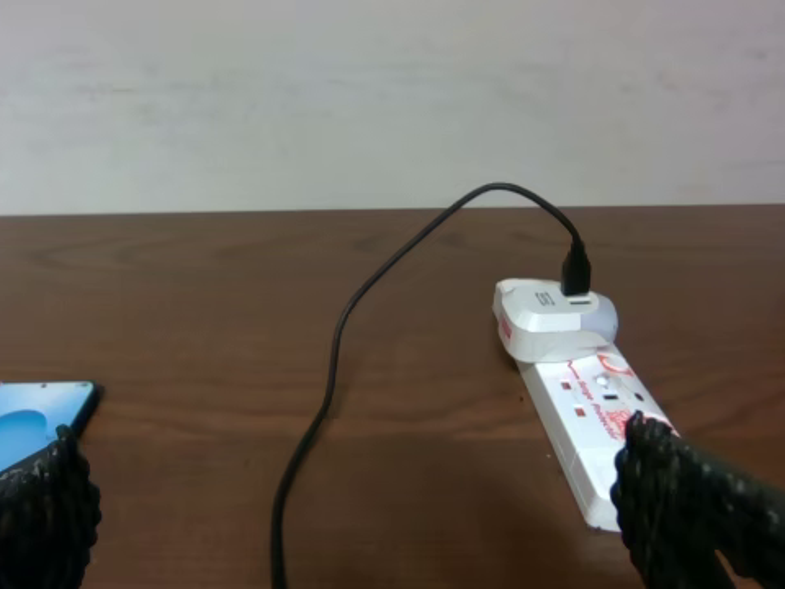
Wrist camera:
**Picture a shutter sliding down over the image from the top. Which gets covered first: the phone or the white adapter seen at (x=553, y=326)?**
the white adapter

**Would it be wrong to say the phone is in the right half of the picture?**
yes

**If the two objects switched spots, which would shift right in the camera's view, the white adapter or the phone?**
the phone

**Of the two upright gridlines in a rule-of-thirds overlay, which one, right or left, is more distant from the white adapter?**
left

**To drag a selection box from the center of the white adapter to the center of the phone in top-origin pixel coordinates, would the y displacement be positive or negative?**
positive

